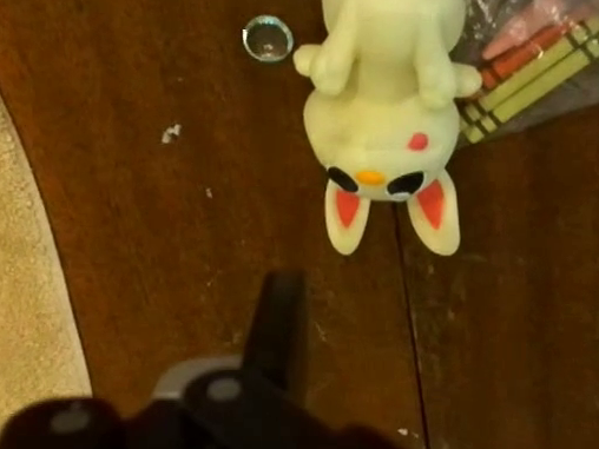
Operator: Based on this photo, what's the distance between the surface at <146, 219> and the surface at <107, 397>?
A. 110mm B. 59mm
Robot: A
Operator: Based on this photo, what's the distance between the surface at <370, 132> and the tabletop at <186, 229>?
A. 87mm B. 121mm
Robot: B
Operator: Based on this photo, what's the distance between the surface at <76, 249> and the surface at <301, 157>?
A. 116mm B. 192mm
Robot: A
Operator: Based on this photo, what's the distance between the surface at <195, 319> and the surface at <373, 129>?
A. 159mm B. 357mm C. 238mm
Robot: A
